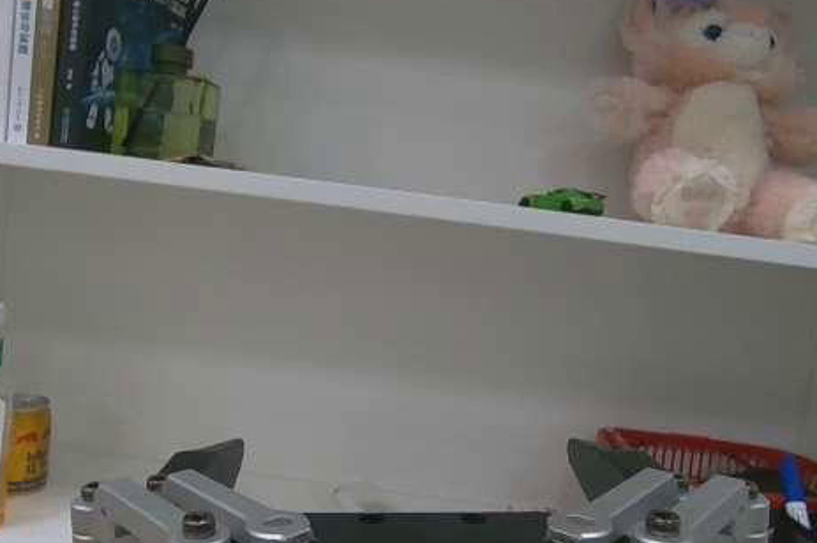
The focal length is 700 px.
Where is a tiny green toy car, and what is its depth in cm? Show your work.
Position in the image: (567, 200)
Endpoints: (527, 195), (604, 204)
Size in pixels = sqrt((604 - 527)^2 + (204 - 195)^2) = 78 px
Real size: about 7.1 cm
Depth = focal length * real size / size in pixels = 700 * 7.1 / 78 = 63.7 cm
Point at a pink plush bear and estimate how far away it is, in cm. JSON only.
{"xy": [699, 111], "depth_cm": 67.6}
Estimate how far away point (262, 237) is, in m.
0.81
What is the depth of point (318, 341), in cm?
82.2
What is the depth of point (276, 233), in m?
0.81
